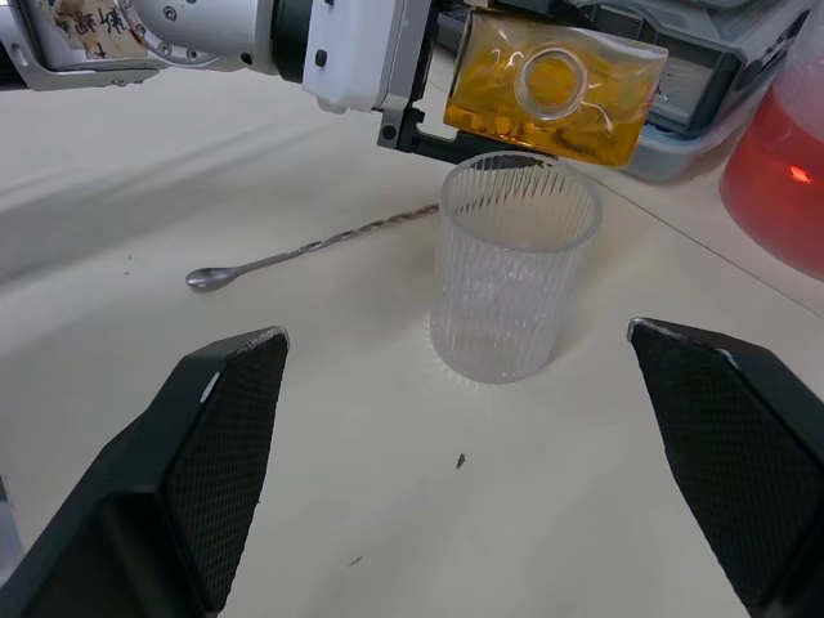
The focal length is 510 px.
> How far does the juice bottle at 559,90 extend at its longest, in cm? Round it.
8
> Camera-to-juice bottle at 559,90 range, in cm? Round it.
21
